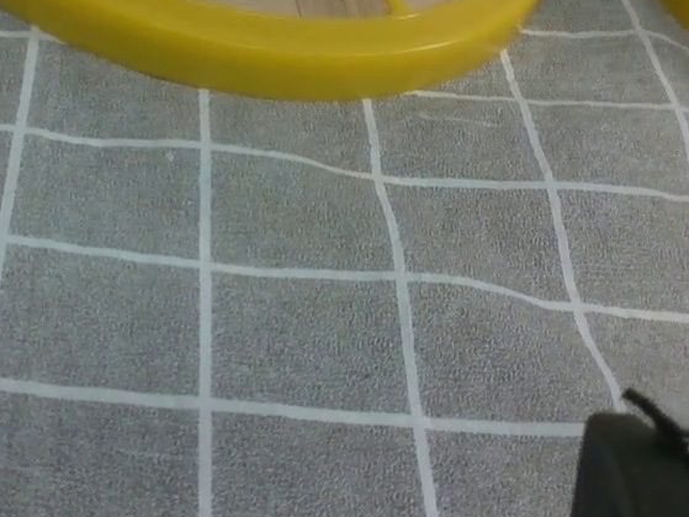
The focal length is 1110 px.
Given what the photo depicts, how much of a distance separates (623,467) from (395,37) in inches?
8.85

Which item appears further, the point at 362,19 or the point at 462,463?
the point at 362,19

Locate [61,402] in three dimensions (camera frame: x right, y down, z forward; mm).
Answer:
(-58, 30, 225)

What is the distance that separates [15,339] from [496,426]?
0.350 feet

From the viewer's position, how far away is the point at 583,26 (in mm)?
374

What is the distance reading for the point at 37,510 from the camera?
0.685 feet

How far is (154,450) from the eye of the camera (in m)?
0.224

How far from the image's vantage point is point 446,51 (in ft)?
1.066

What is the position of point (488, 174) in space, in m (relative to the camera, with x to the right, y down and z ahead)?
(0.039, -0.023, 0.310)

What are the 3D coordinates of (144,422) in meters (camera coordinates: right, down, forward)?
(-0.041, 0.034, 0.228)

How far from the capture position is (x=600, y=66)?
0.360m

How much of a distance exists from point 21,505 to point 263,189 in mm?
106

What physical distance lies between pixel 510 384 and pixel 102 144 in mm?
116

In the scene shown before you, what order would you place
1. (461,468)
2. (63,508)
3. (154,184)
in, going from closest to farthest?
(63,508), (461,468), (154,184)

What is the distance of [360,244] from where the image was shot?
278mm

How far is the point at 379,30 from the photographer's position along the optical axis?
1.034 feet

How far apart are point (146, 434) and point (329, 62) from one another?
0.411 feet

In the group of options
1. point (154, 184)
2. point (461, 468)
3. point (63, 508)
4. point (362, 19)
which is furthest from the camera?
point (362, 19)

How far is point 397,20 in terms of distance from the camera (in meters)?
0.320

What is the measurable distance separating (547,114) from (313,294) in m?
0.111

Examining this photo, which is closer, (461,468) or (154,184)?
(461,468)

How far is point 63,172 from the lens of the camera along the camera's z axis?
26.9cm

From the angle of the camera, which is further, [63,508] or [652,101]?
[652,101]
